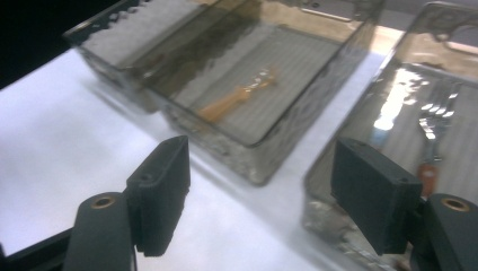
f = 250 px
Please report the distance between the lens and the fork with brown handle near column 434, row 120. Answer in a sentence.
From where the picture was taken, the fork with brown handle near column 434, row 120 is about 26.0cm away.
